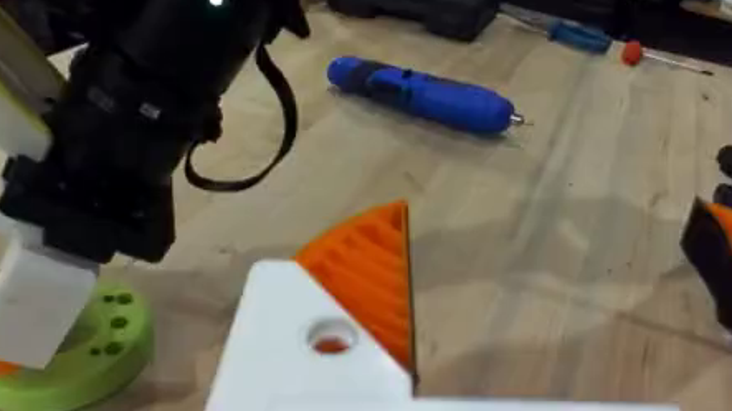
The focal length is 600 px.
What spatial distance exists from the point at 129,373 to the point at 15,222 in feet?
0.405

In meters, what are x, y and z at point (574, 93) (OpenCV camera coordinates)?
(0.256, -0.138, 0.718)

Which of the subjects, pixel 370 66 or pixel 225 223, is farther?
pixel 370 66

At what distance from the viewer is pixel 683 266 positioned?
45.4 centimetres

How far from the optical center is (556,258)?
0.453 metres

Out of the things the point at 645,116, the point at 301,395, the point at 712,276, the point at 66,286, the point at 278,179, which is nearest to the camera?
the point at 301,395

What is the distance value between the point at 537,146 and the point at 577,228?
0.137 meters

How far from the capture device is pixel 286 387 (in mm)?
96

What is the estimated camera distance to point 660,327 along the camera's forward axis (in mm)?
399

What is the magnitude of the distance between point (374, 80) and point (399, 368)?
0.550 meters

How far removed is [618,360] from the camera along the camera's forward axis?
0.373 metres

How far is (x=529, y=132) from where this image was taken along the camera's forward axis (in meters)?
0.621

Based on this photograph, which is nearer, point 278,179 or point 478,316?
point 478,316

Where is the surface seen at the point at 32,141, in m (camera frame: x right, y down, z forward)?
(-0.130, -0.025, 0.246)

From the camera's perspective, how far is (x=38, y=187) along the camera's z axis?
24.1cm

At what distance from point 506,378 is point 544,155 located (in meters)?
0.288

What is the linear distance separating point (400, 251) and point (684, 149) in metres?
0.586

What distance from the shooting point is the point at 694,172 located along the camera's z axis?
1.890 feet

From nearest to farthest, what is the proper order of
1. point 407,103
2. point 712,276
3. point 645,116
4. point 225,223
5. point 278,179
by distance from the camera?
point 712,276 → point 225,223 → point 278,179 → point 407,103 → point 645,116

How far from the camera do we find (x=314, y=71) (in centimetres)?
70.6

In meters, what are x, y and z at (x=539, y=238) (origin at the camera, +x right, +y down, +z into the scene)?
(0.139, 0.026, 0.474)

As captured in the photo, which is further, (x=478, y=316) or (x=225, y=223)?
(x=225, y=223)

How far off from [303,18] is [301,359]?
200 millimetres
